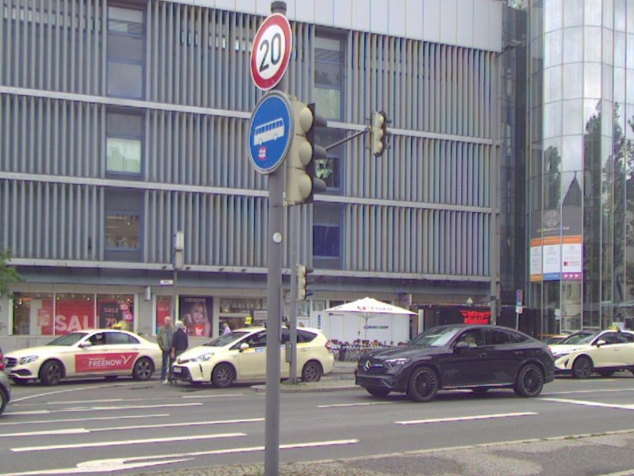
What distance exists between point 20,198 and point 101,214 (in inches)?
156

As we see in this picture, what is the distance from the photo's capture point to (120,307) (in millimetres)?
38472

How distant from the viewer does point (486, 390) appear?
15964 millimetres

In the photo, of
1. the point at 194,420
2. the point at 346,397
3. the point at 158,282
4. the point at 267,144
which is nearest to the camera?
the point at 267,144

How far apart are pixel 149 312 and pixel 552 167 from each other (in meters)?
23.2

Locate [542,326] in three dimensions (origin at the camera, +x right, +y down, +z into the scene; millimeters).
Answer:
(12517, 4805, 40468)

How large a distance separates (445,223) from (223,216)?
1337 cm

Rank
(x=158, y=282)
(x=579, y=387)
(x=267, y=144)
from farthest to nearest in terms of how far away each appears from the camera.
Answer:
(x=158, y=282)
(x=579, y=387)
(x=267, y=144)

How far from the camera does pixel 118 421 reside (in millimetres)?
10315

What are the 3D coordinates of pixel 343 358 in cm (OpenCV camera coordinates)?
(111, 503, 3078)

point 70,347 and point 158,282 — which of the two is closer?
point 70,347

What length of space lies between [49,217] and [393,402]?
87.6 feet

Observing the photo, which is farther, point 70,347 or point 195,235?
point 195,235

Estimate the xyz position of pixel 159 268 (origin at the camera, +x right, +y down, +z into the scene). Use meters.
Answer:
(-8.26, 1.54, 37.01)

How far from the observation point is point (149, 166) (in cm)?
3724

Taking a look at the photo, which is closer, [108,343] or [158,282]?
[108,343]

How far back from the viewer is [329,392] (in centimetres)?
1521

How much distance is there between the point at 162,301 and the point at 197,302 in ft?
6.62

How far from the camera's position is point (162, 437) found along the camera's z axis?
8.89 m

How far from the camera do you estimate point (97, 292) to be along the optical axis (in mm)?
45168

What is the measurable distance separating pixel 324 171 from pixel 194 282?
9.59 metres

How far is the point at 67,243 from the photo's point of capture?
34707 mm

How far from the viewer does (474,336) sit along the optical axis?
16.3 meters
